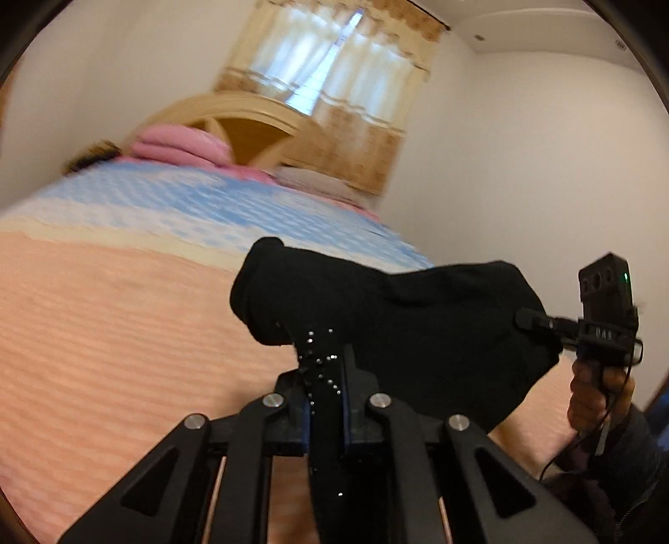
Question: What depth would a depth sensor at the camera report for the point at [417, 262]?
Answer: 37.3 inches

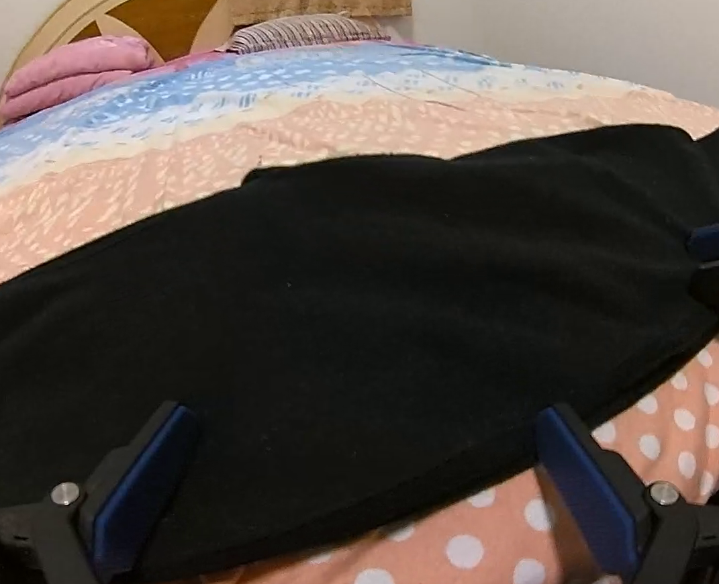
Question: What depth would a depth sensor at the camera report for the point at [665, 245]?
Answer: 6.3 inches

